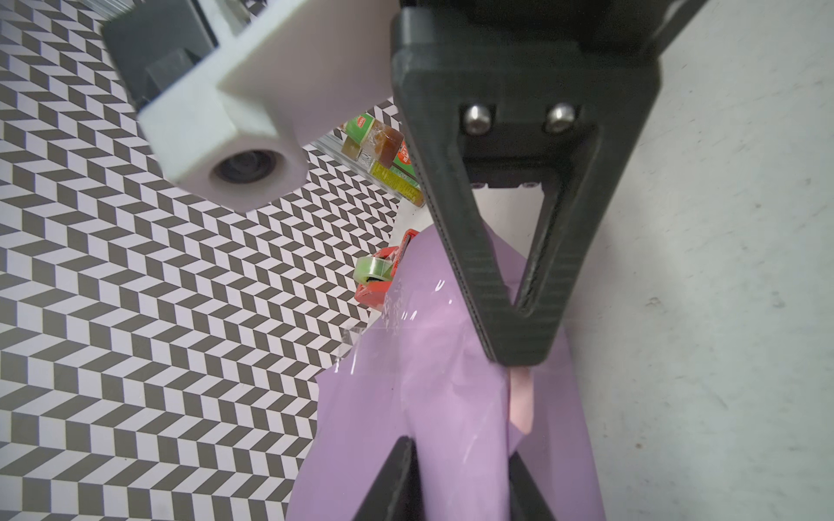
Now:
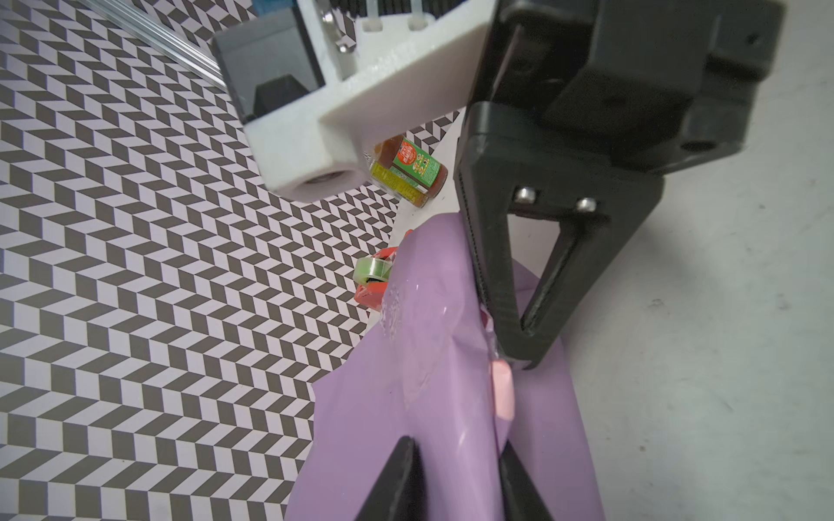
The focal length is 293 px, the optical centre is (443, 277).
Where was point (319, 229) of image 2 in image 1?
[320, 229]
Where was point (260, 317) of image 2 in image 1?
[261, 316]
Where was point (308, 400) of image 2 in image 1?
[309, 399]
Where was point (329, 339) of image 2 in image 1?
[329, 338]
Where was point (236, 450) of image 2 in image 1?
[238, 448]
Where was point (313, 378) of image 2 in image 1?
[314, 377]
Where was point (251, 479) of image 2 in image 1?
[252, 477]
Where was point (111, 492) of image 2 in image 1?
[114, 490]
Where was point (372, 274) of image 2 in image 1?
[372, 273]
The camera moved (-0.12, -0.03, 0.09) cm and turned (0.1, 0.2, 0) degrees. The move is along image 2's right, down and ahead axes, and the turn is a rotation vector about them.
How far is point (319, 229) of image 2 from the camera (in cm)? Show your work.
Same point in image 1: (320, 229)
Lens distortion: small
Corrected for the turn = (320, 229) rotated by (-0.1, -0.2, 0) degrees = (319, 229)
Disparity in x = 319 - 319 = 0 px, too small to triangulate
Estimated depth ≈ 59.9 cm
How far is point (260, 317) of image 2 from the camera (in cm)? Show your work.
Same point in image 1: (261, 316)
Lens distortion: small
Corrected for the turn = (261, 316) rotated by (-0.1, -0.2, 0) degrees = (260, 317)
Disparity in x = 260 - 260 = 0 px, too small to triangulate
Estimated depth ≈ 47.7 cm
